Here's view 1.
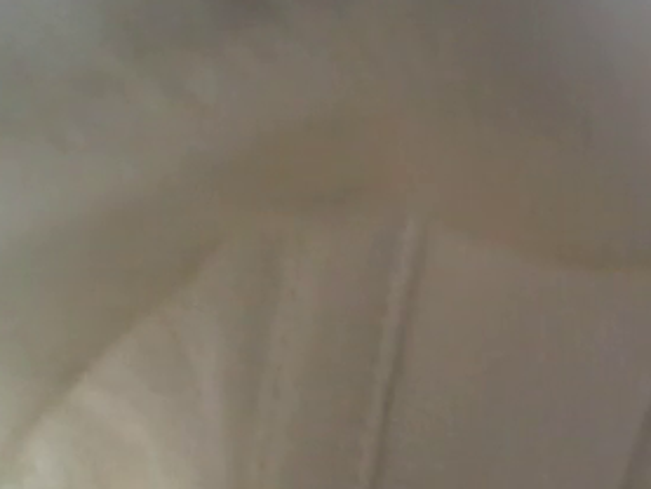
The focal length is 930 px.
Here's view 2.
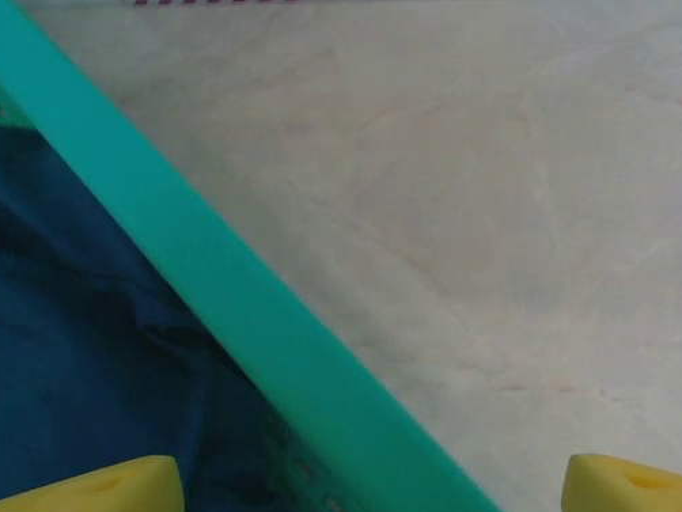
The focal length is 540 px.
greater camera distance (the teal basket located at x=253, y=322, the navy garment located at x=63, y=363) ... The navy garment
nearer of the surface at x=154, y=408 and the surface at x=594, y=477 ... The surface at x=594, y=477
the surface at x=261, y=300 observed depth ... 3.2 inches
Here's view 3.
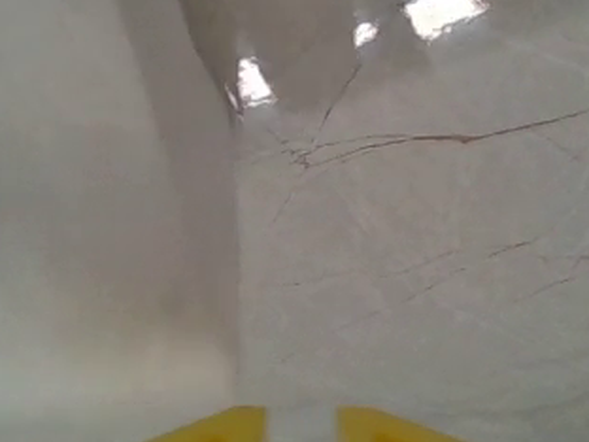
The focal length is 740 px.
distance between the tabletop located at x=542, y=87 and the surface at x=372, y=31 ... 1.2 inches
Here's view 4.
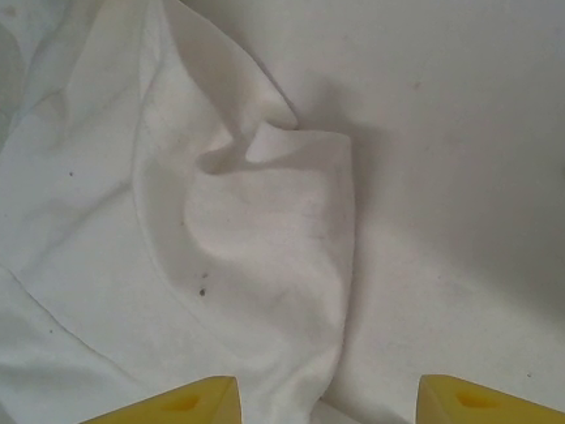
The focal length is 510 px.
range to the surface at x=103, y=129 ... 8.9 inches
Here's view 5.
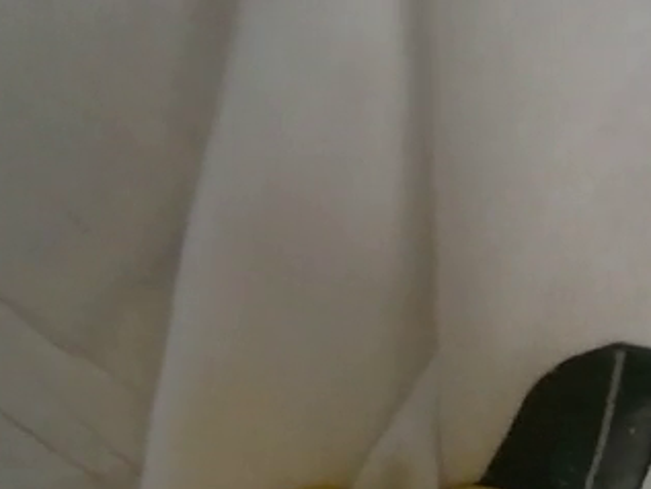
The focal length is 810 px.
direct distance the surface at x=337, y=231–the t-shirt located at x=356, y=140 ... 0.4 inches
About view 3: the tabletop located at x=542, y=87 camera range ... 4.8 inches
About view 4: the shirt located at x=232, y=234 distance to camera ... 6.3 inches
